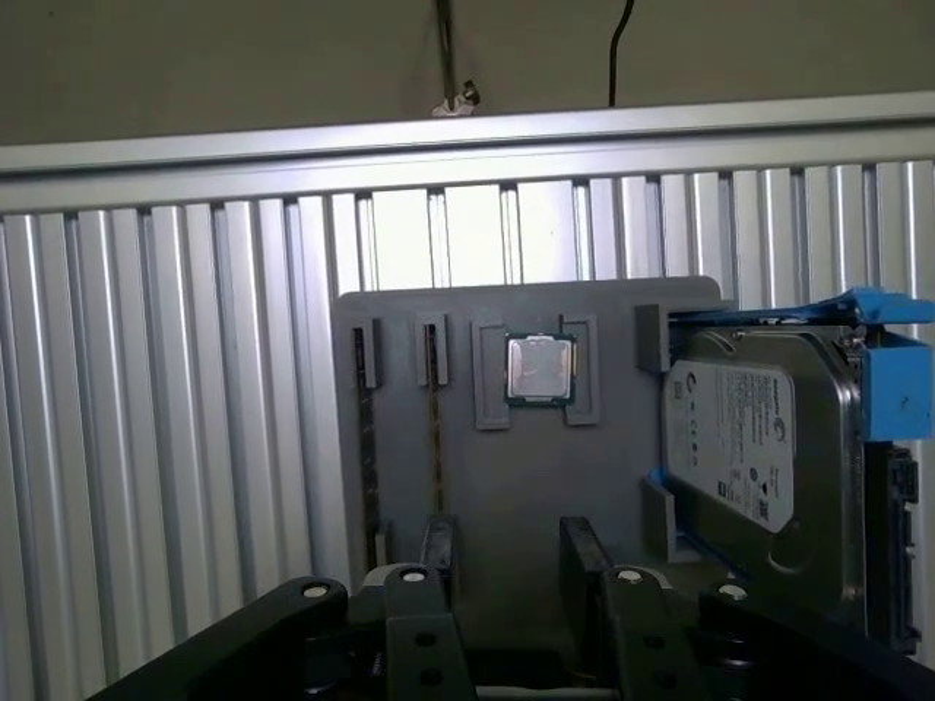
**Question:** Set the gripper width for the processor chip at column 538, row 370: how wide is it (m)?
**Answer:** about 0.033 meters

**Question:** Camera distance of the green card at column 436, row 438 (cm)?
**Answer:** about 30.5 centimeters

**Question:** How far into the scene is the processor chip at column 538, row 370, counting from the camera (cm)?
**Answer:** about 29.4 centimeters

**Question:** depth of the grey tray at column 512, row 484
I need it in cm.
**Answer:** about 30.8 centimeters

